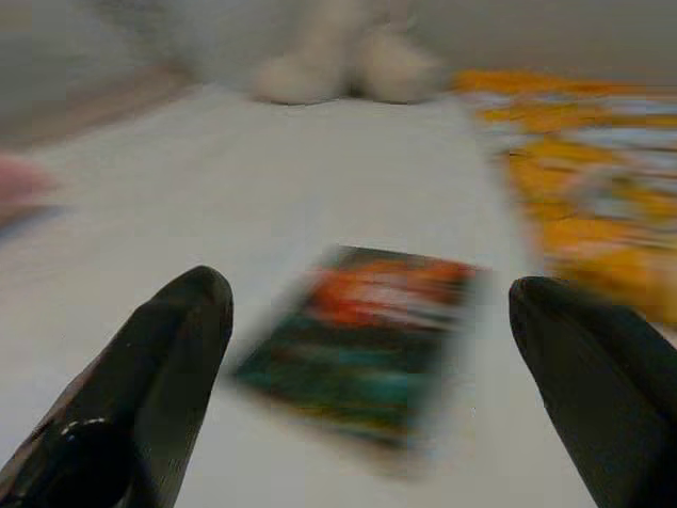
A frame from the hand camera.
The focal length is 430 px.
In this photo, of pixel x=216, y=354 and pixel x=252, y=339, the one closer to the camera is pixel x=216, y=354.
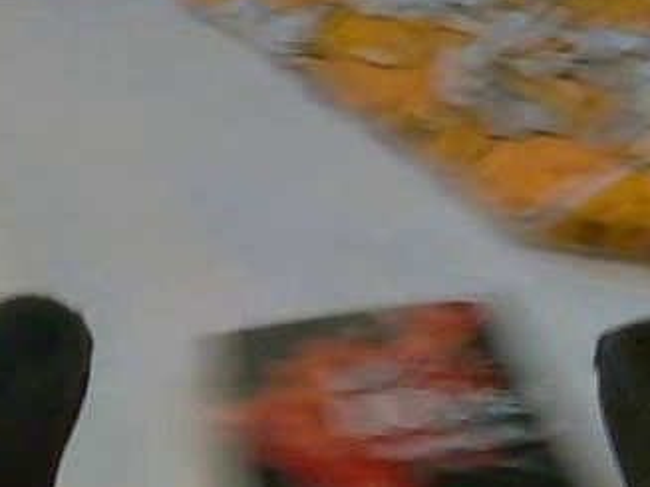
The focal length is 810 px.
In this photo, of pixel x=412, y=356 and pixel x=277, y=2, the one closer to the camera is pixel x=412, y=356.
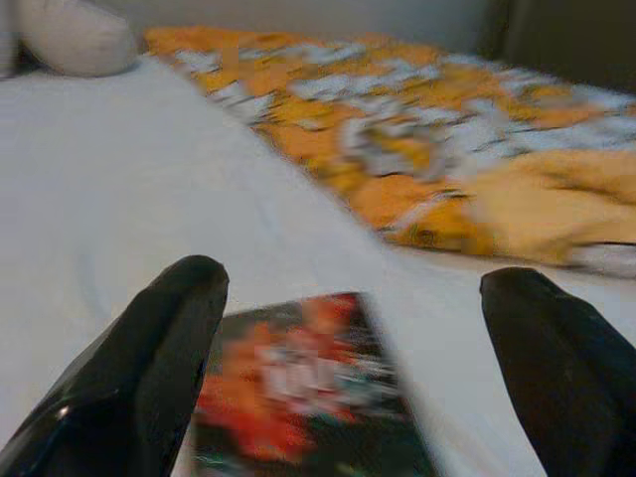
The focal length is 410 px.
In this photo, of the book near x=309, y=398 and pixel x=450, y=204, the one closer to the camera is the book near x=309, y=398.
